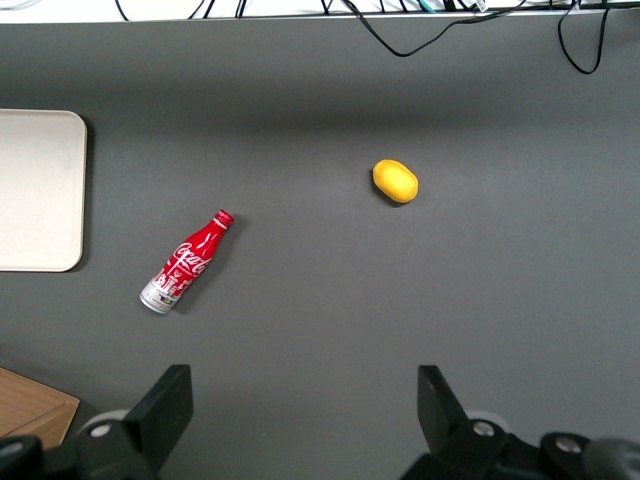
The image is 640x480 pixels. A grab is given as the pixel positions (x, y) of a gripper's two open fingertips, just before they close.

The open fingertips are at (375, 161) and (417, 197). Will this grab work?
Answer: Yes

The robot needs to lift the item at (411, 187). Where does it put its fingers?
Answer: [[380, 198], [407, 165]]

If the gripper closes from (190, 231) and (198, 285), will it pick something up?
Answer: Yes

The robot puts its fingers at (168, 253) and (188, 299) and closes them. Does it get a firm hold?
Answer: Yes

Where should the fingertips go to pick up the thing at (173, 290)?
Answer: [[178, 239], [199, 288]]

